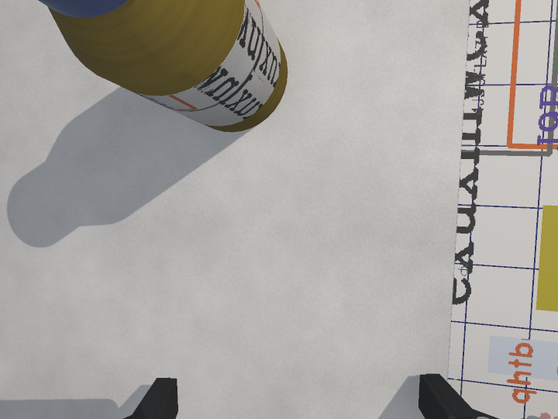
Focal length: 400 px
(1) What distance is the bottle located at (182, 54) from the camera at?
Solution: 0.089 meters
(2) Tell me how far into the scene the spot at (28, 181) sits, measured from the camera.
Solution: 0.184 meters
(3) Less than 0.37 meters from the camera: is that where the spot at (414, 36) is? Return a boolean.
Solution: true
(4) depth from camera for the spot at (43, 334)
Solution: 0.185 meters
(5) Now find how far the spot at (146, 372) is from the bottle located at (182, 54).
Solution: 0.142 meters
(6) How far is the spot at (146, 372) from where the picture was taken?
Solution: 0.175 meters
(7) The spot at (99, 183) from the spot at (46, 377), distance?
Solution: 0.095 meters
